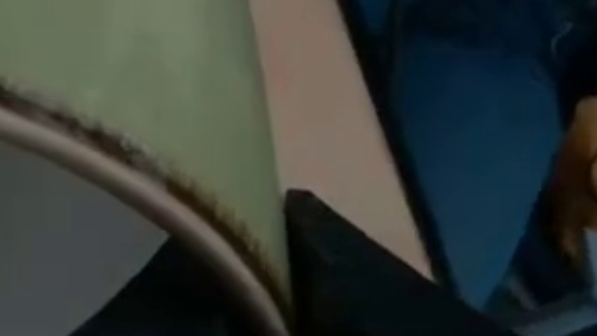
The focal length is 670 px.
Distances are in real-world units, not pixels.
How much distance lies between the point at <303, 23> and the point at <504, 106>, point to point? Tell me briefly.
Around 426mm.
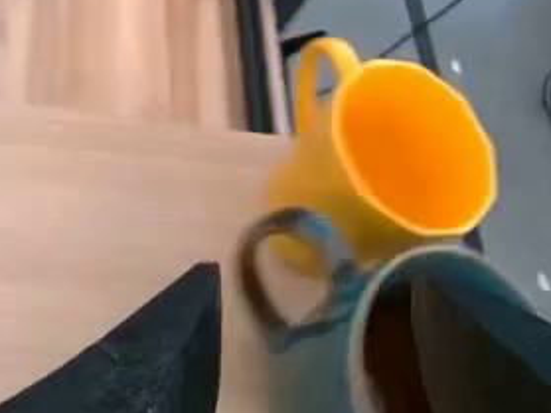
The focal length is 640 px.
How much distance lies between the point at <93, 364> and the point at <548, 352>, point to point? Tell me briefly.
Around 51mm.
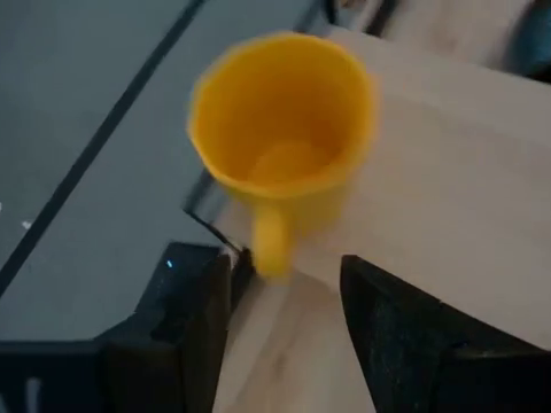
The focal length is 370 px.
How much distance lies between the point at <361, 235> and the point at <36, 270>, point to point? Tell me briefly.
Around 1463mm.
